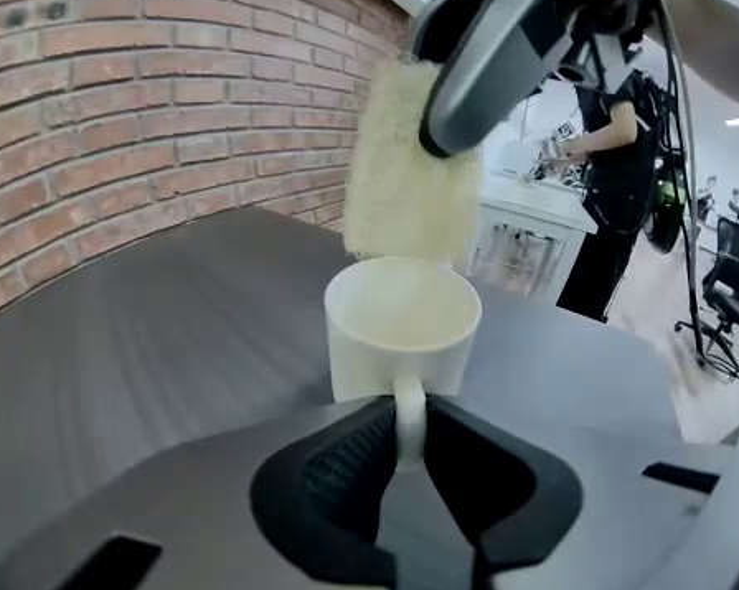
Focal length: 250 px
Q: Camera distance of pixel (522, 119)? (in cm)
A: About 254.1 centimeters
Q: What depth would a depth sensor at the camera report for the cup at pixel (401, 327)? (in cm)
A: About 15.0 centimeters
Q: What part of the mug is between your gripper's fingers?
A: Its handle
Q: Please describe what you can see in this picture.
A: A gripper holds a white mug by its handle over a dark table while another robotic gripper holds a pale yellow scrubbing pad near it, with a brick wall and a person in the background.
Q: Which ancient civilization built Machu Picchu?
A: The Inca
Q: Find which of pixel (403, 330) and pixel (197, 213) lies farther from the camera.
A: Pixel (197, 213)
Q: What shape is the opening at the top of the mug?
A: Round
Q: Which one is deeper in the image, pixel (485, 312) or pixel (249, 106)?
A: Pixel (249, 106)
